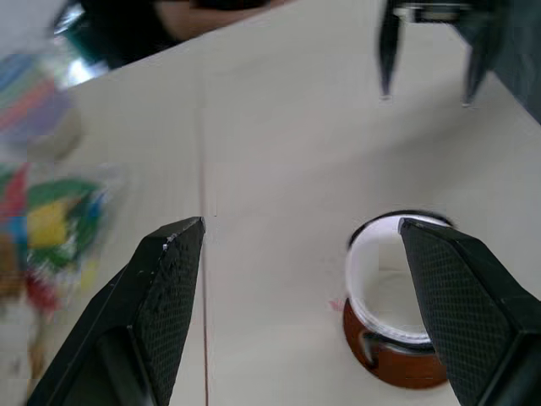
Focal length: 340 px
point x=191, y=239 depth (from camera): 9.1 centimetres.
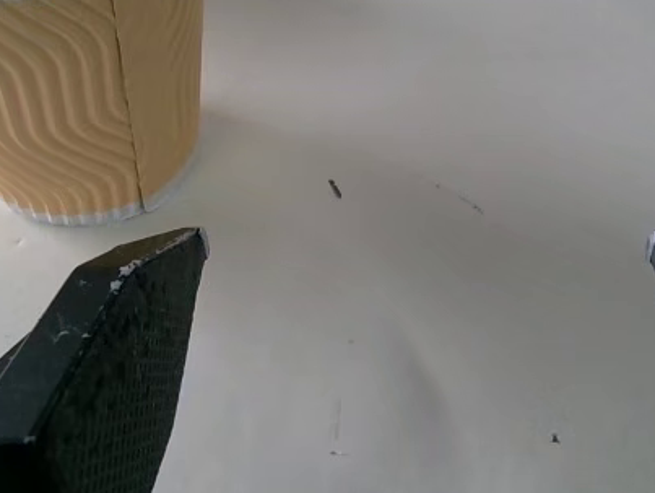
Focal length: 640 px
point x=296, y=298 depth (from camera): 15.8 centimetres.
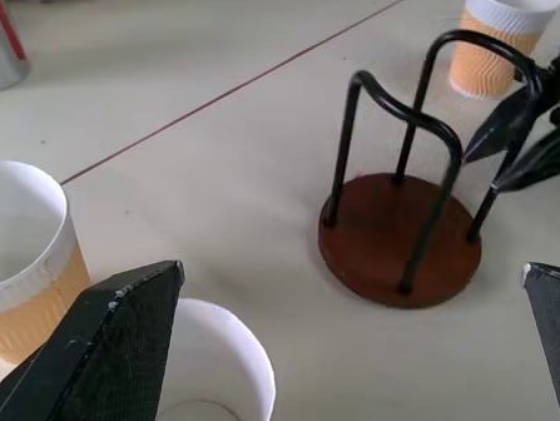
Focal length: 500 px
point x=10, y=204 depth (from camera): 22.7 centimetres.
